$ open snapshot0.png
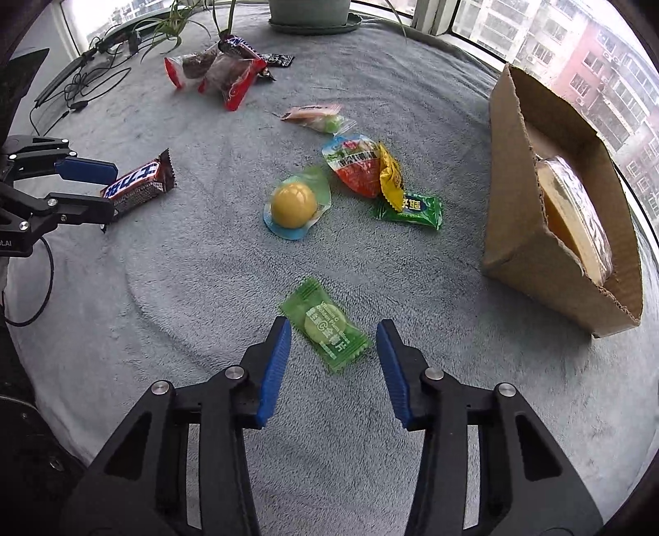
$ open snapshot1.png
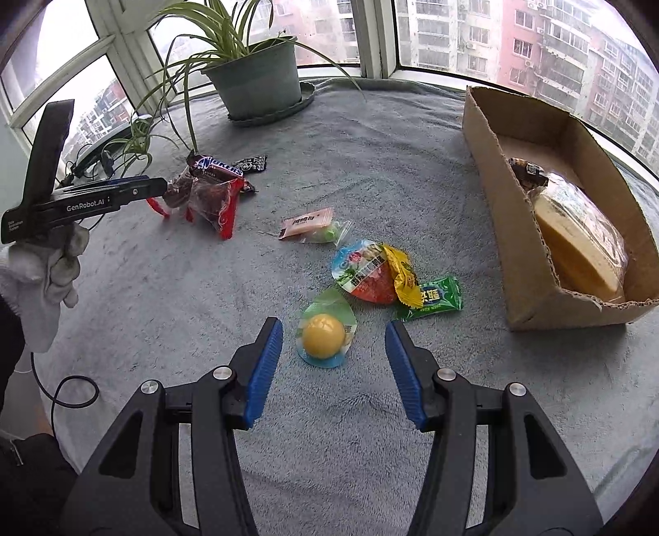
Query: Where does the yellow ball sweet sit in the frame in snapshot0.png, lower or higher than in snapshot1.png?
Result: higher
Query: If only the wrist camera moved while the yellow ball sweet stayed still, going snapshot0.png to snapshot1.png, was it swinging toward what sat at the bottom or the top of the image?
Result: the top
